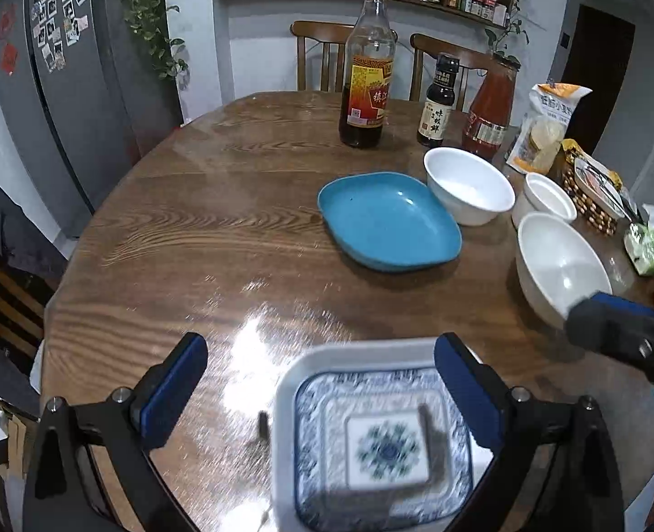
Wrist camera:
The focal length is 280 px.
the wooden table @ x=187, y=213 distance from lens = 28.2 centimeters.
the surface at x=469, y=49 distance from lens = 81.5 centimeters.
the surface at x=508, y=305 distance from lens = 23.1 centimeters.
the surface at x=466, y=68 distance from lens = 91.6 centimeters.
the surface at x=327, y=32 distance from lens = 84.1 centimeters.
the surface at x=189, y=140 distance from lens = 38.6 centimeters.
